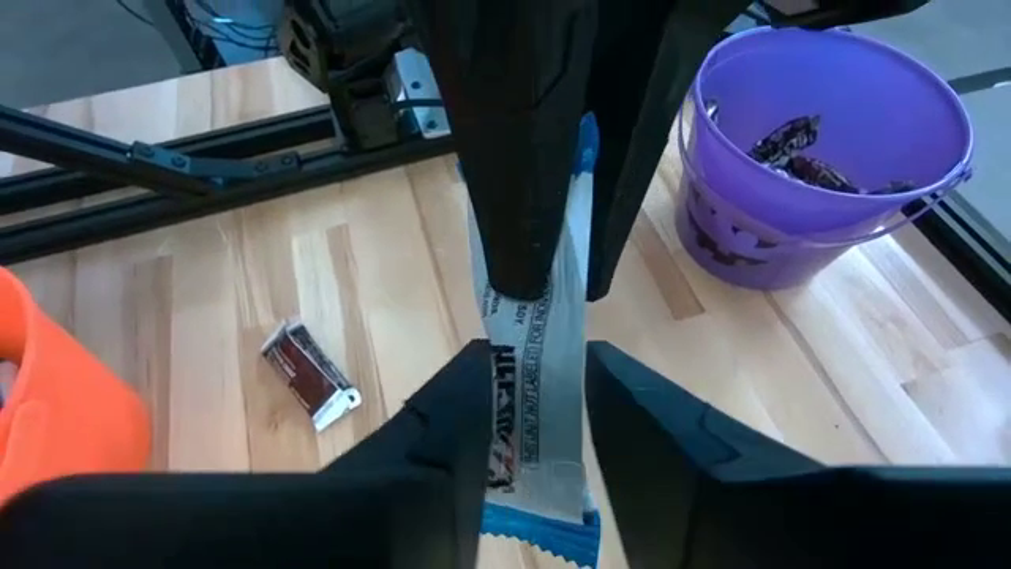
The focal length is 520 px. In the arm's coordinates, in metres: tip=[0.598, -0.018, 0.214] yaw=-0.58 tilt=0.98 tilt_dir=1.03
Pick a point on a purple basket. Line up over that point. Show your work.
Purple basket: at (822, 150)
Going straight down, the gripper lands at: (552, 370)
Error right in the image ≈ 0.204 m
Error up in the image ≈ 0.238 m
Image right, in the arm's axes = (cos(yaw), sin(yaw)) = (cos(-0.58), sin(-0.58)) = (0.836, -0.548)
Image up, in the arm's axes = (-sin(yaw), cos(yaw)) = (0.548, 0.836)
Move = error right × image right + error up × image up = 0.204 × (0.836, -0.548) + 0.238 × (0.548, 0.836) = (0.301, 0.087) m
Target = tip + move = (0.598, -0.018) + (0.301, 0.087) = (0.899, 0.069) m
Length of the move = √(0.301² + 0.087²) = 0.313 m
Lined up to begin with (within 0.02 m)? 0.313 ≥ 0.02, so no
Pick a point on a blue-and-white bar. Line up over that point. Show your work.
Blue-and-white bar: at (529, 394)
Going straight down, the gripper lands at: (552, 370)
Error right in the image ≈ -0.005 m
Error up in the image ≈ -0.008 m
Image right, in the arm's axes = (cos(yaw), sin(yaw)) = (cos(-0.58), sin(-0.58)) = (0.836, -0.548)
Image up, in the arm's axes = (-sin(yaw), cos(yaw)) = (0.548, 0.836)
Move = error right × image right + error up × image up = -0.005 × (0.836, -0.548) + (-0.008) × (0.548, 0.836) = (-0.009, -0.004) m
Target = tip + move = (0.598, -0.018) + (-0.009, -0.004) = (0.589, -0.022) m
Length of the move = √((-0.009)² + (-0.004)²) = 0.010 m
Lined up to begin with (within 0.02 m)? 0.010 < 0.02, so yes
